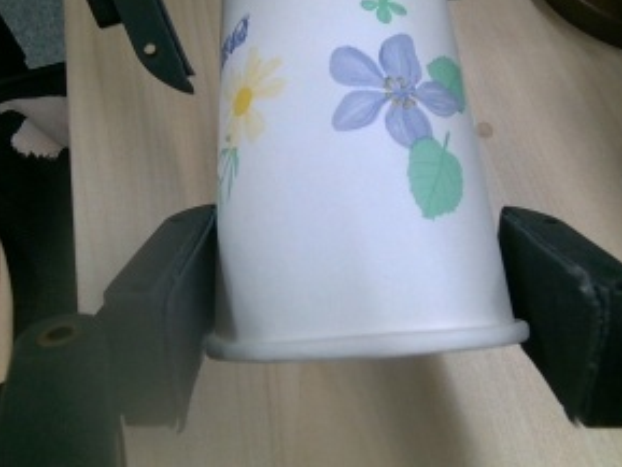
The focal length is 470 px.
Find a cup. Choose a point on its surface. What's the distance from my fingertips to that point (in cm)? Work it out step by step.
Where the fingertips would meet: pixel (354, 235), depth ≈ 11.2 cm
Cup: pixel (347, 166), depth ≈ 6.5 cm
Ahead = object depth - fingertip depth = 6.5 - 11.2 = -4.7 cm
Right of the fingertips ≈ -0.5 cm
Down from the fingertips ≈ -1.2 cm
Total distance = √(ahead² + right² + down²) = √((-4.7)² + (-0.5)² + (-1.2)²) = 4.9 cm
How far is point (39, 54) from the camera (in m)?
1.008
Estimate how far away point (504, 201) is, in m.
0.156
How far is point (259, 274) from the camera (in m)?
0.065
